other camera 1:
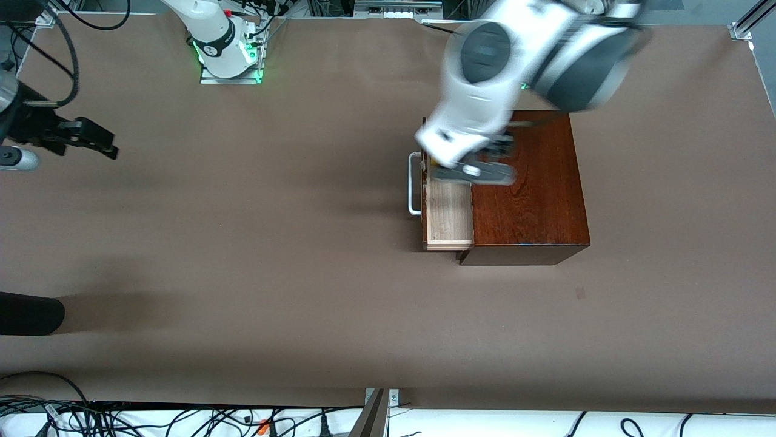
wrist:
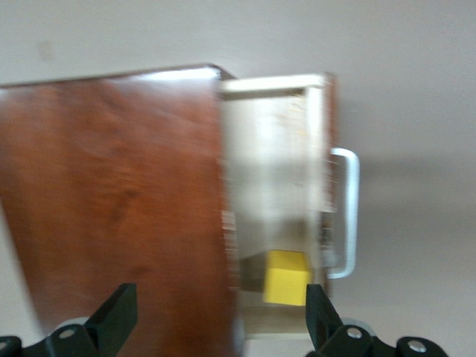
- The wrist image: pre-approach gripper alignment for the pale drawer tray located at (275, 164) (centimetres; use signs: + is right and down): [+5.2, -6.6]
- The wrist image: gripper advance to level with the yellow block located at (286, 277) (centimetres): 16.7
